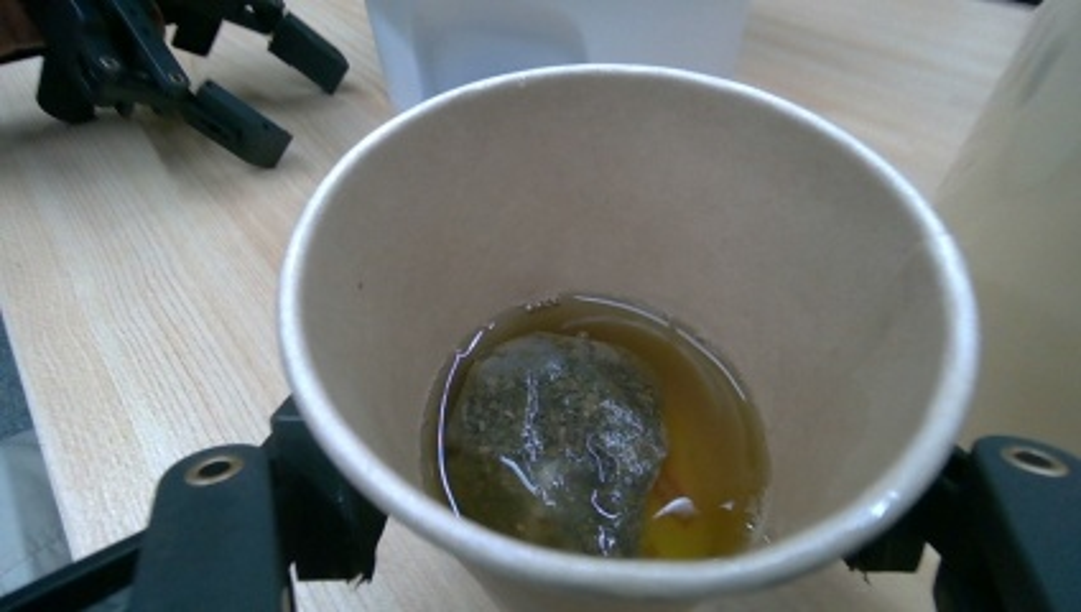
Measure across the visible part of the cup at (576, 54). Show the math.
Physical span ≈ 15.9 cm
Endpoints: (378, 54), (735, 54)
Apparent span = 735 − 378 = 357 px
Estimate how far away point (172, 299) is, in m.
0.20
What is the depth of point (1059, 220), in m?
0.10
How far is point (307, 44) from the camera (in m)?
0.30
